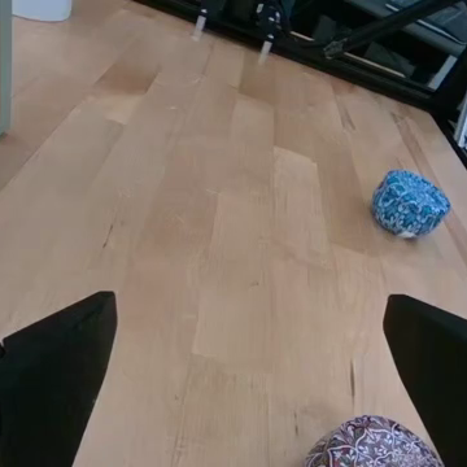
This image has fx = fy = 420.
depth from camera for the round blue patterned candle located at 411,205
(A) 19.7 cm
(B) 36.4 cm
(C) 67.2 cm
(B) 36.4 cm
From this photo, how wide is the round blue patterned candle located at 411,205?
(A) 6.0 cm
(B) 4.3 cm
(A) 6.0 cm
